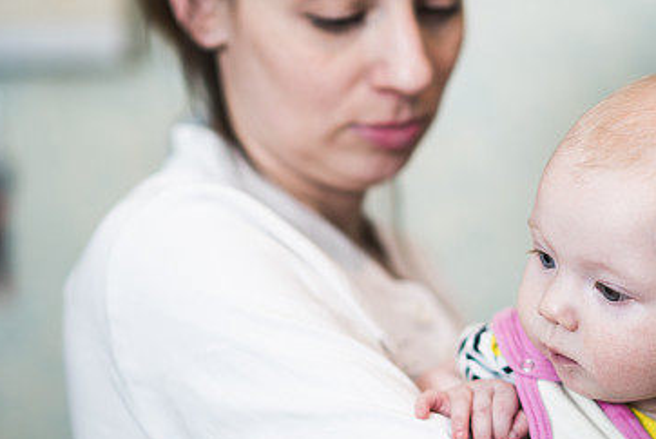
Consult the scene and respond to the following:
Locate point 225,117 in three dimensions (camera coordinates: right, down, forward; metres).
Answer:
(-0.06, -0.06, 0.70)

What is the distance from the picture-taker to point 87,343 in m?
0.66

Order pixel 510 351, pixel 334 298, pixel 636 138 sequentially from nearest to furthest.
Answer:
pixel 636 138
pixel 510 351
pixel 334 298

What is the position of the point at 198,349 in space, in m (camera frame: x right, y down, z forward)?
(-0.07, 0.07, 0.57)

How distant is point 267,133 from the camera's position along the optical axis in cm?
66

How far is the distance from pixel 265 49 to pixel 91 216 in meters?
0.94

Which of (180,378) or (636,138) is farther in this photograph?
(180,378)

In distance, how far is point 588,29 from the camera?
683 millimetres

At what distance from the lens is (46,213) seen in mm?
1495

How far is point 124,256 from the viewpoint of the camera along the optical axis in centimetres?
62

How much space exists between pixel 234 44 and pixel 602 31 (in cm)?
22

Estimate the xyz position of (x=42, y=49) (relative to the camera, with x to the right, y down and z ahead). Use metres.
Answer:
(-0.37, -0.22, 1.46)

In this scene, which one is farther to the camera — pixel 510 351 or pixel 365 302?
pixel 365 302

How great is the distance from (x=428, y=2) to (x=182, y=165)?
0.64 ft

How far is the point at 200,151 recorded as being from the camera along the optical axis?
67 centimetres

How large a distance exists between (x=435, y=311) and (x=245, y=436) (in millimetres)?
178

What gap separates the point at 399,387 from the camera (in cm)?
53

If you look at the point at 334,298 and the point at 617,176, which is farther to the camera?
the point at 334,298

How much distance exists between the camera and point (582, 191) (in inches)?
17.2

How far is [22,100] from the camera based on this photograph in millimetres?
1506

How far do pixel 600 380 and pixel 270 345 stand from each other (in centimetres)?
17

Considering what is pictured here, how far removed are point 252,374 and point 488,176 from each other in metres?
0.18

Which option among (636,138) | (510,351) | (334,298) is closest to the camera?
(636,138)
